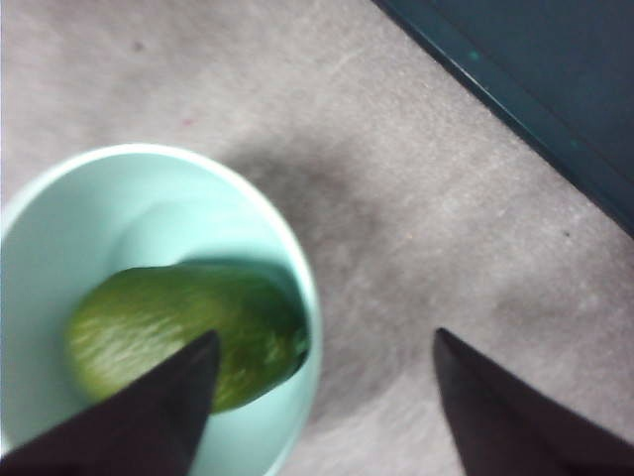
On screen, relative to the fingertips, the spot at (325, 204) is higher.
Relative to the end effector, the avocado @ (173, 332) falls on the left.
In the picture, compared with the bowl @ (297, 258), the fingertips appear lower.
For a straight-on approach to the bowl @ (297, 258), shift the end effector 0.4 inches to the left and 0.7 inches up.
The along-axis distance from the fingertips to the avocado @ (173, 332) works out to 0.6 inches.
